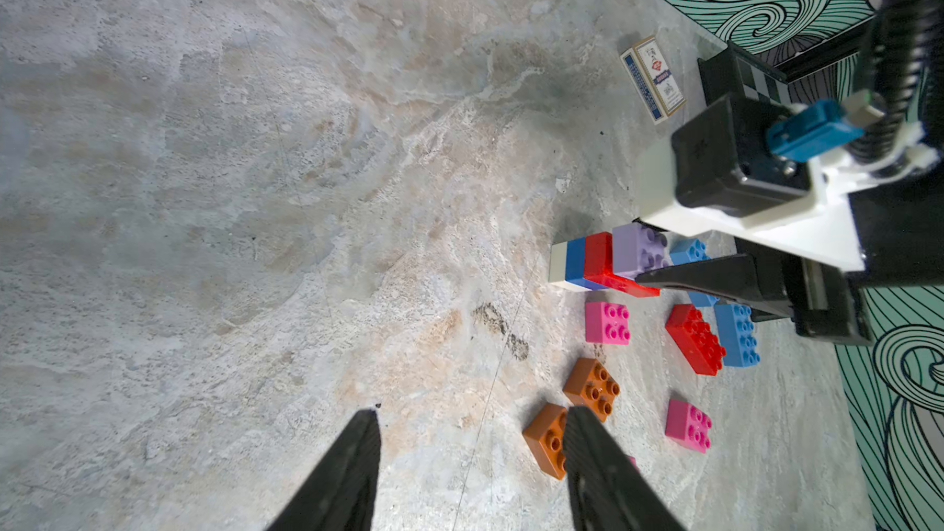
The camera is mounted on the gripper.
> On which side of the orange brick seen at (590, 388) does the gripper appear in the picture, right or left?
left
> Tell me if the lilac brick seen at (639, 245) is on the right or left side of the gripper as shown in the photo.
right
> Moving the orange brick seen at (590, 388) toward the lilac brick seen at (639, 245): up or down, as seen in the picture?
up
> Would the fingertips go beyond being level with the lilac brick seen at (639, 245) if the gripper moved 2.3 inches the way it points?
no
